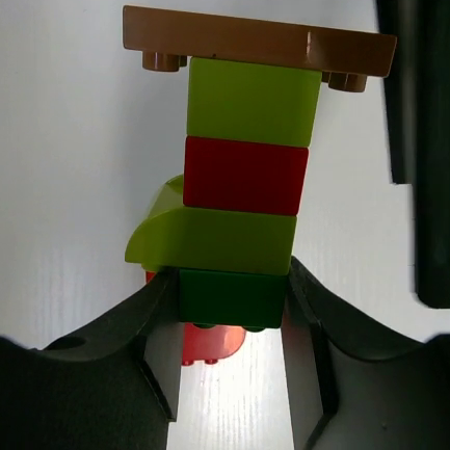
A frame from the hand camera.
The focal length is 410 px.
Input: Which direction in the image, down or up, should the green brick at pixel (243, 102) be moved toward the green lego at pixel (178, 236)?
[1] down
[2] up
Output: 1
Input: Is the green brick at pixel (243, 102) narrower than a width of 4cm?
[1] No
[2] Yes
Output: 2
